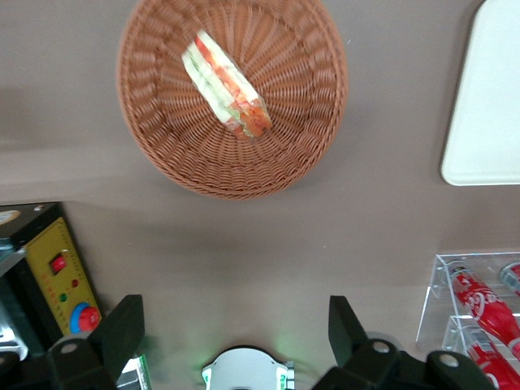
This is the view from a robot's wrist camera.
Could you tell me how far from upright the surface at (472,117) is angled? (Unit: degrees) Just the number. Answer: 89
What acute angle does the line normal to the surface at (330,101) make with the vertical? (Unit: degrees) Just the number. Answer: 59
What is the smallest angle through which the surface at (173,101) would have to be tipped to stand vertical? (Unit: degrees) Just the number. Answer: 88
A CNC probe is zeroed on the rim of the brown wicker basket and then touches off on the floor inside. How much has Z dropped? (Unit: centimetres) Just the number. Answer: 4.3
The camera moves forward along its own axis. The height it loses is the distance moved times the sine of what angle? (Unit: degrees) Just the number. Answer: 66
